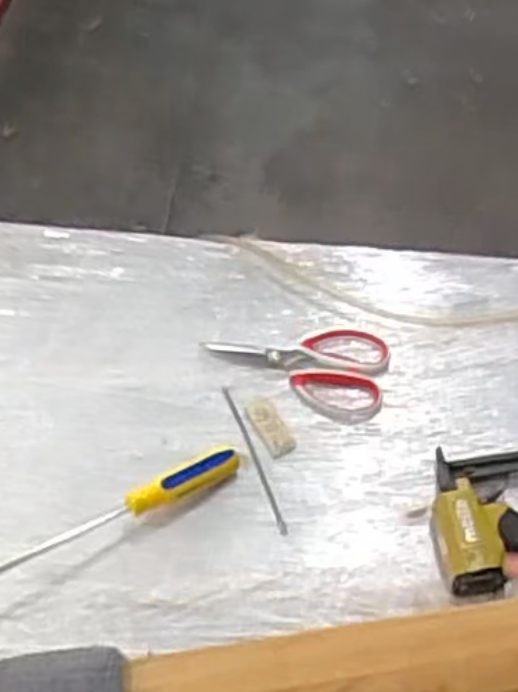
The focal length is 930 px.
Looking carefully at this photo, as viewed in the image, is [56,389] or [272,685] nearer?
[272,685]

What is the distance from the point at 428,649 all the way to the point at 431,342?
585 mm

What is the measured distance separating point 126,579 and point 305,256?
15.96 inches

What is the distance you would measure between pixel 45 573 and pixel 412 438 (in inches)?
14.57

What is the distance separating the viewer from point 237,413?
37.17 inches

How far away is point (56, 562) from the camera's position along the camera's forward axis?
2.829ft

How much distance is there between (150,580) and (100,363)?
246 millimetres

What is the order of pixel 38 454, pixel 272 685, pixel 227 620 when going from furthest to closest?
pixel 38 454, pixel 227 620, pixel 272 685

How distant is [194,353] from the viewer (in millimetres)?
986

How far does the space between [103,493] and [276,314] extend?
261mm

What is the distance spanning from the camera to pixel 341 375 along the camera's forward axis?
37.34 inches

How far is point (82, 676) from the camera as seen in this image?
39.9 centimetres

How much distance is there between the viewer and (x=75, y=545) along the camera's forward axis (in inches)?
34.27

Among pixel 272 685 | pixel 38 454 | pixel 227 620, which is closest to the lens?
pixel 272 685

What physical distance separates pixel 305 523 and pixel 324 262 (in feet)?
1.01

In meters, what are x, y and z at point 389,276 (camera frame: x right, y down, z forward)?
(0.146, -0.077, 1.025)

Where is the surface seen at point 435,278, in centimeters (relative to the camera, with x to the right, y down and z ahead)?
(19.6, -7.3, 101.8)

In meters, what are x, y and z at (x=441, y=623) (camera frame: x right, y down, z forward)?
(0.083, 0.126, 0.415)

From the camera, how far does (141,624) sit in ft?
2.71

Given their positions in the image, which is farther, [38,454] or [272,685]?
[38,454]

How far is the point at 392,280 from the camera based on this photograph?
1.02 meters

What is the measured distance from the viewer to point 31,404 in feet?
3.14

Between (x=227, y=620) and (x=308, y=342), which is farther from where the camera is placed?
(x=308, y=342)
